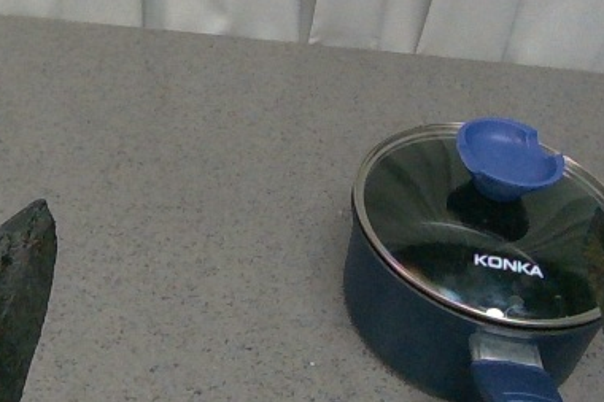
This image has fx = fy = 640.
Query: A puck slides from the lid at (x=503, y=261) horizontally toward the right border of the image. Will it go over the image's central vertical line?
Result: no
Query: Turned upside down by a half turn, would the image show the lid in its left half?
Result: yes
